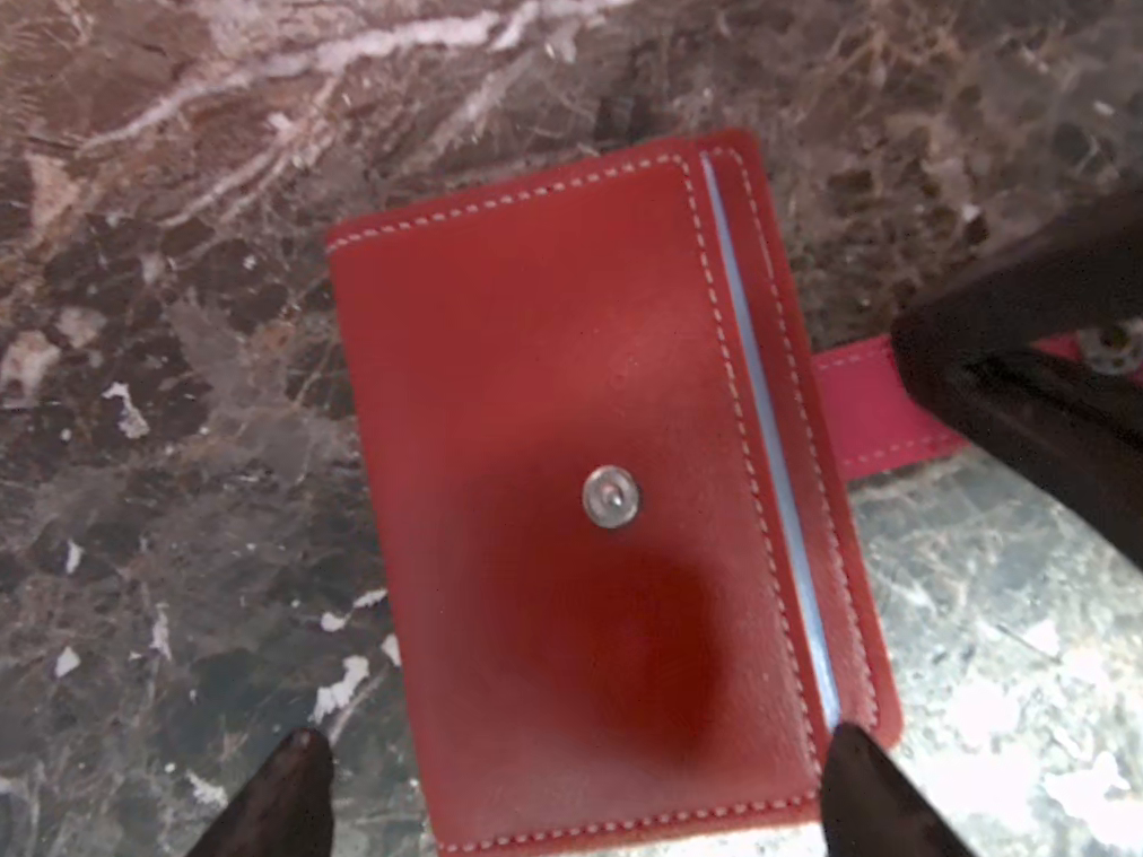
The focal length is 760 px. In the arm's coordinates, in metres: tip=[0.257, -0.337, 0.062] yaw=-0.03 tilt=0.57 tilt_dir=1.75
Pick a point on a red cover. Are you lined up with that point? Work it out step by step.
Red cover: pixel (608, 659)
Going straight down, the gripper lands at: (594, 684)
Offset right in the picture ≈ 0.002 m
Offset up in the picture ≈ 0.004 m
Picture right, in the arm's axes = (cos(yaw), sin(yaw)) = (cos(-0.03), sin(-0.03)) = (1.000, -0.030)
Picture up, in the arm's axes = (-sin(yaw), cos(yaw)) = (0.030, 1.000)
Move = offset right × picture right + offset up × picture up = 0.002 × (1.000, -0.030) + 0.004 × (0.030, 1.000) = (0.002, 0.004) m
New position = tip + move = (0.257, -0.337) + (0.002, 0.004) = (0.259, -0.333) m
Distance to move = √(0.002² + 0.004²) = 0.004 m
Lined up (within 0.02 m)? 0.004 < 0.02, so yes
